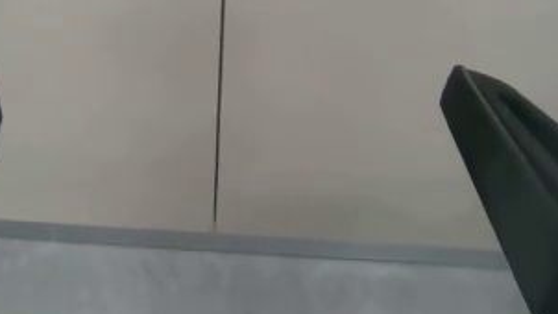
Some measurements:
<question>Please verify whether the lens is less than 0.39 m from the point at (26, 148).
[A] No
[B] Yes</question>
<answer>A</answer>
<question>Which object has the greater depth, the point at (13, 111) or the point at (409, 231)?
[A] the point at (409, 231)
[B] the point at (13, 111)</question>
<answer>A</answer>
<question>Work out which of the point at (157, 226) and the point at (259, 272) is closer to the camera.
[A] the point at (259, 272)
[B] the point at (157, 226)</question>
<answer>B</answer>
